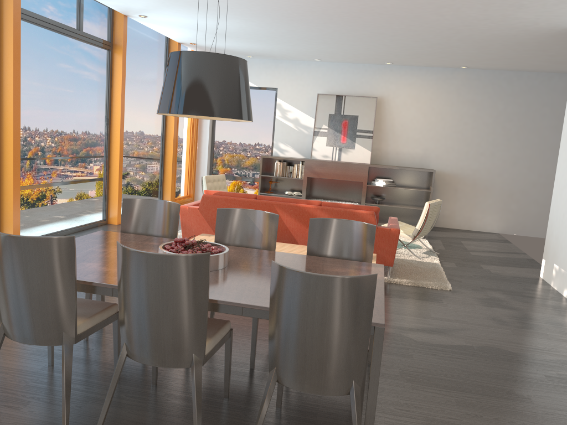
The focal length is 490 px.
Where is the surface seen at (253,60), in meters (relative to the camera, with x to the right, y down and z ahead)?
(-0.63, -3.11, 10.33)

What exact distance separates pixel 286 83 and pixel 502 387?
26.5ft

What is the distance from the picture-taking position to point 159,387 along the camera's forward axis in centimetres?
291

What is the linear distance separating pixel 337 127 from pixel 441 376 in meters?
7.12

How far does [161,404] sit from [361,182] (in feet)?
24.0

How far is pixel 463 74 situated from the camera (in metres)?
9.55

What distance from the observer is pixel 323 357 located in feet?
7.06

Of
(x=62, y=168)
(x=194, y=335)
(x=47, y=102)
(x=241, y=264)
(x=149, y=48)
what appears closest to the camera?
(x=194, y=335)

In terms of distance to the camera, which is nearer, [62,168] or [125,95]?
[62,168]

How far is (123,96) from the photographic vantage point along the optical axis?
7449 mm

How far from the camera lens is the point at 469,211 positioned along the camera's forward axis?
9.84 metres

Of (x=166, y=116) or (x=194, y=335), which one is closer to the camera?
(x=194, y=335)

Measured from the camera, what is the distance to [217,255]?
2908 millimetres

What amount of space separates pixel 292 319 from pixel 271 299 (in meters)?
0.15

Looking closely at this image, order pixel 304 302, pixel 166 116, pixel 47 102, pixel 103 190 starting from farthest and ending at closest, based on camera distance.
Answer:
pixel 166 116 > pixel 103 190 > pixel 47 102 > pixel 304 302

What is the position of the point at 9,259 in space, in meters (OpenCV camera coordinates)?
(-1.31, 0.25, 2.36)

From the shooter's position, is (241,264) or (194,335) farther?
(241,264)

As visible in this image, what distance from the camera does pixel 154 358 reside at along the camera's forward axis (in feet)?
7.70

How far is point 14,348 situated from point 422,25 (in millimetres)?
5893

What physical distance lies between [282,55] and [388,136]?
105 inches

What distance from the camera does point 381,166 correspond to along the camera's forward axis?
30.9 feet

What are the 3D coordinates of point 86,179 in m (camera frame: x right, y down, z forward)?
(-2.83, -0.41, 7.06)

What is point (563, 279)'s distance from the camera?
5.64 metres
